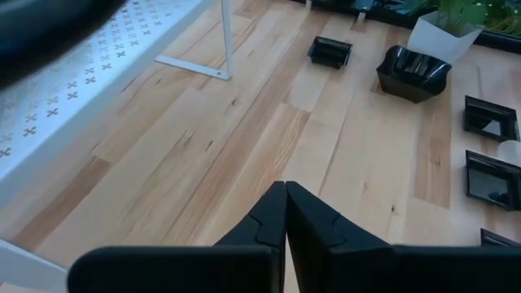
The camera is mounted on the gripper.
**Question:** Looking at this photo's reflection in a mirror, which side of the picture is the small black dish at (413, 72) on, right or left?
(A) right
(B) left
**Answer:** (B) left

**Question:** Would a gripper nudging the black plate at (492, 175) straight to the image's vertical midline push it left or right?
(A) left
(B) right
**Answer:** (A) left

